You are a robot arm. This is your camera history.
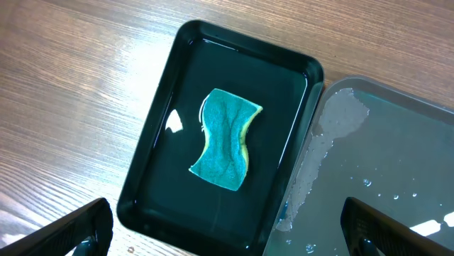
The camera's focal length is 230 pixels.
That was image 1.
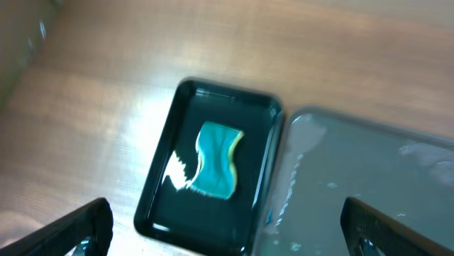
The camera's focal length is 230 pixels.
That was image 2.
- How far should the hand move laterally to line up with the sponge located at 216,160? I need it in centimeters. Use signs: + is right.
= -1.6
